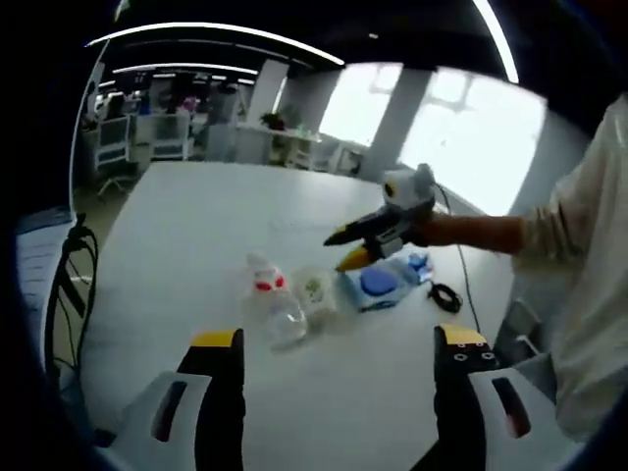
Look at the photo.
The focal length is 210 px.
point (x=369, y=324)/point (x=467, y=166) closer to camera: point (x=369, y=324)
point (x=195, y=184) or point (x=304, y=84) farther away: point (x=304, y=84)
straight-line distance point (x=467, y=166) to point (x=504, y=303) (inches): 81.7
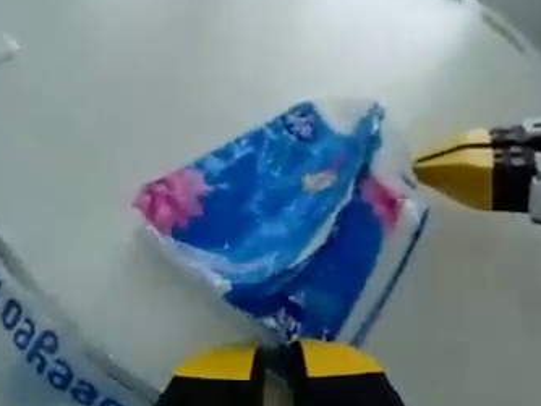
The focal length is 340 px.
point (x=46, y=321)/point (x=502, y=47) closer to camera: point (x=46, y=321)
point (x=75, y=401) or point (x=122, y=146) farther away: point (x=122, y=146)
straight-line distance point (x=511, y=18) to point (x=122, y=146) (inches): 81.3
